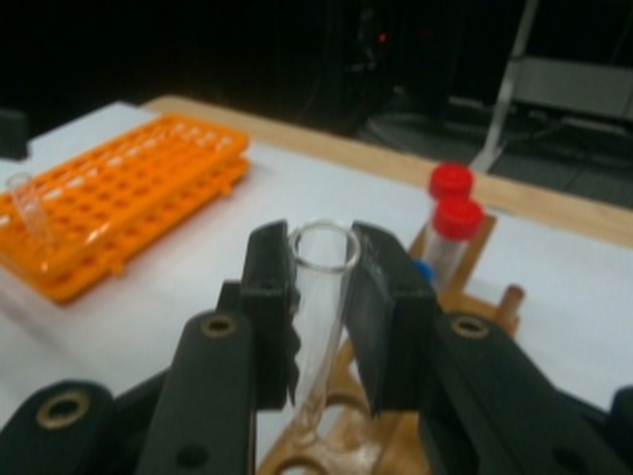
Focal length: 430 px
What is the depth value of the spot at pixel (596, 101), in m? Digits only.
1.479
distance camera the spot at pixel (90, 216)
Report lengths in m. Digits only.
0.326
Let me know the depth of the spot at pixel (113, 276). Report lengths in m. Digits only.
0.341
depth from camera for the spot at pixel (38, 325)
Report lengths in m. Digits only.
0.300
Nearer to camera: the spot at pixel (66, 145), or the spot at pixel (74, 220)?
spot at pixel (74, 220)
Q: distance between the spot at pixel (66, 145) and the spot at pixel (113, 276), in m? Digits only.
0.280
